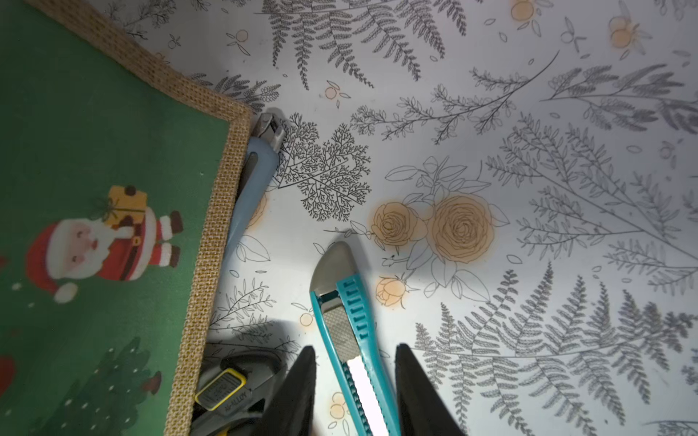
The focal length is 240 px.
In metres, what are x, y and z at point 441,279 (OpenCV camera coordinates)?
(0.056, 0.035, 0.153)

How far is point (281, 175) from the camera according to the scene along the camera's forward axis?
6.49 inches

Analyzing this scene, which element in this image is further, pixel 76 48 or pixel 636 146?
pixel 636 146

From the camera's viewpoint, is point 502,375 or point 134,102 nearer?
point 134,102

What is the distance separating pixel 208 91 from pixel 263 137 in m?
0.038

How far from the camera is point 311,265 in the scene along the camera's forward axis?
0.162m

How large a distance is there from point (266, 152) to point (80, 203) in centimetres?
8.7

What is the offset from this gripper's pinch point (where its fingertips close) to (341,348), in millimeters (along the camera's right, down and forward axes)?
(-7, 22, 52)

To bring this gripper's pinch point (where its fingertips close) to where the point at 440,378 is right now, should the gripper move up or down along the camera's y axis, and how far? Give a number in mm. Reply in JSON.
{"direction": "down", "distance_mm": 42}

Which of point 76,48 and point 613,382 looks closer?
point 76,48

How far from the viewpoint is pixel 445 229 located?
153 mm

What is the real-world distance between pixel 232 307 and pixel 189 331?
27 millimetres

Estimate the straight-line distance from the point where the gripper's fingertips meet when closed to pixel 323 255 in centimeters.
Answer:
7.1

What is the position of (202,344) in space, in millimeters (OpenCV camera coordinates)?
(-92, 71, 149)

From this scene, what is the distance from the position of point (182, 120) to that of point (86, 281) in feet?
0.289

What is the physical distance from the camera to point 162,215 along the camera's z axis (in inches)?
5.43

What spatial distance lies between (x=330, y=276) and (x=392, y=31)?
5.94 inches

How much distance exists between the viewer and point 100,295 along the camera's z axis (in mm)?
117

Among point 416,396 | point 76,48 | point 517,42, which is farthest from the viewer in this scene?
point 517,42

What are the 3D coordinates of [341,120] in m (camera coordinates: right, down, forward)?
(-0.007, -0.061, 0.161)

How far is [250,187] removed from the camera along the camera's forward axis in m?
0.156

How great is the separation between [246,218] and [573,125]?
20.9cm

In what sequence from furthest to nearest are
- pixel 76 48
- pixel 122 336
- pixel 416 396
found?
pixel 122 336
pixel 76 48
pixel 416 396

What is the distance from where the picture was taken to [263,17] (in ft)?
0.547

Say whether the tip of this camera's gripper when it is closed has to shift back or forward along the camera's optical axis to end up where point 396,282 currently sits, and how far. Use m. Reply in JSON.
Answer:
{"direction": "forward", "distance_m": 0.061}

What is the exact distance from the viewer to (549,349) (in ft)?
0.480

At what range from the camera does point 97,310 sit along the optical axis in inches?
4.61
